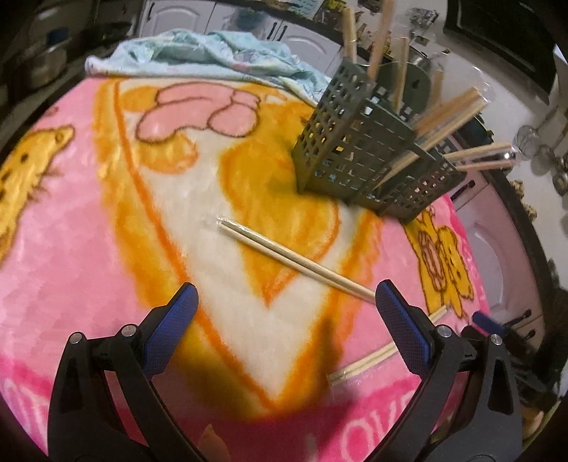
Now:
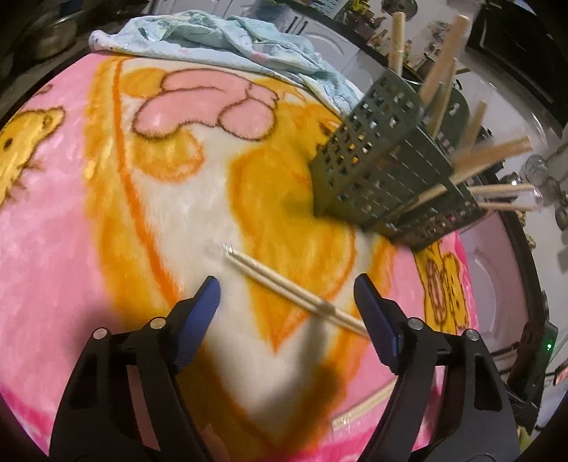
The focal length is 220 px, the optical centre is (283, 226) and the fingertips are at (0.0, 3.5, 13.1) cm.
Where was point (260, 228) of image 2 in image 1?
[248, 204]
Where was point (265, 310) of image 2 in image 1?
[256, 269]
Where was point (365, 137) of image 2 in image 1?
[330, 118]
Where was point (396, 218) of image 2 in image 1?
[378, 191]
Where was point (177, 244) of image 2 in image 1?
[179, 220]
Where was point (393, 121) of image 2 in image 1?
[350, 100]
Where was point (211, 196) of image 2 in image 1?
[206, 182]
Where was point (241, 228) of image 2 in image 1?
[232, 205]
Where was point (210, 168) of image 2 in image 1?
[204, 161]
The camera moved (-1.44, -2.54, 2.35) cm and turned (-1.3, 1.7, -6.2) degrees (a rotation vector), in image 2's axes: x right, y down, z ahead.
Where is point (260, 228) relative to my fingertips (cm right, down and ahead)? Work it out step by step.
Same point in image 1: (248, 204)
Lens distortion: small
Without the rotation = (248, 204) rotated by (1.3, -1.7, 6.2) degrees = (244, 195)
Disparity in y = 195 - 228 = -33 px
Pixels from centre = 195 - 226 = -31 px
Depth = (focal length × move down - pixels from centre × move ahead) / disparity = (220 × (-2.54) - (-31) × 2.35) / (-33) = (-558.8 - (-72.85)) / (-33) = -485.95 / (-33) = 14.7 cm
Right of the camera = (x - centre x) × depth / focal length = (260 - 283) × 14.7 / 220 = -1.5 cm
Down from the camera = (y - centre y) × depth / focal length = (228 - 226) × 14.7 / 220 = 0.1 cm
Offset = (right, down, depth) - fingertips = (-1.5, 0.1, 14.7) - (0.0, 3.5, 13.1) = (-1.5, -3.4, 1.6) cm
If I closed now, would that point be between the fingertips? no
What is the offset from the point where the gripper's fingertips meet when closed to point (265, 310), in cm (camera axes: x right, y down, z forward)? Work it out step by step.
Same point in image 1: (256, 269)
Lens distortion: too large to triangulate
Depth ≈ 12.0 cm
Right of the camera ≈ -1.0 cm
Down from the camera ≈ 4.8 cm
Offset = (right, down, depth) - fingertips = (-1.0, 4.8, 12.0) - (0.0, 3.5, 13.1) = (-1.0, 1.3, -1.1) cm
If I closed now, would that point be between the fingertips? maybe
